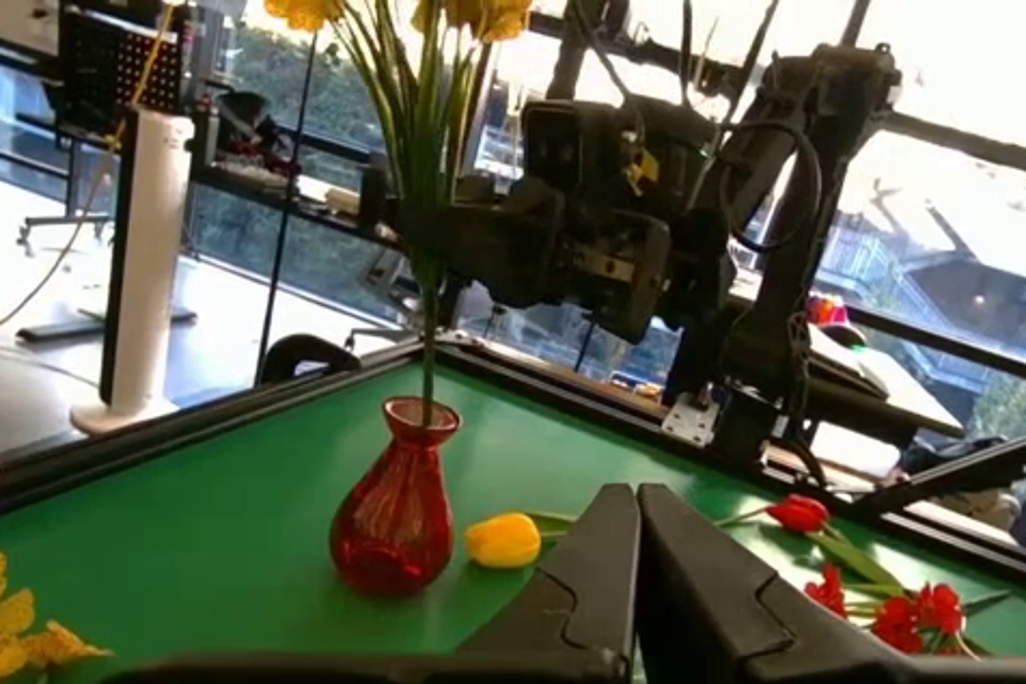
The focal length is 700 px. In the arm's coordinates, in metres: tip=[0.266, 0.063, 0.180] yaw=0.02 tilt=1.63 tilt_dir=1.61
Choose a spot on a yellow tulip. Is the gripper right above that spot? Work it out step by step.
Yellow tulip: at (503, 538)
Going straight down, the gripper lands: below the picture
Gap right in the picture ≈ -0.001 m
Gap up in the picture ≈ 0.286 m
Picture right, in the arm's axes = (cos(yaw), sin(yaw)) = (cos(0.02), sin(0.02)) = (1.000, 0.020)
Picture up, in the arm's axes = (-sin(yaw), cos(yaw)) = (-0.020, 1.000)
Move = gap right × picture right + gap up × picture up = -0.001 × (1.000, 0.020) + 0.286 × (-0.020, 1.000) = (-0.007, 0.286) m
Goal = tip + move = (0.266, 0.063) + (-0.007, 0.286) = (0.259, 0.349) m
Length of the move = √((-0.007)² + 0.286²) = 0.286 m
Lined up (within 0.02 m)? 0.286 ≥ 0.02, so no
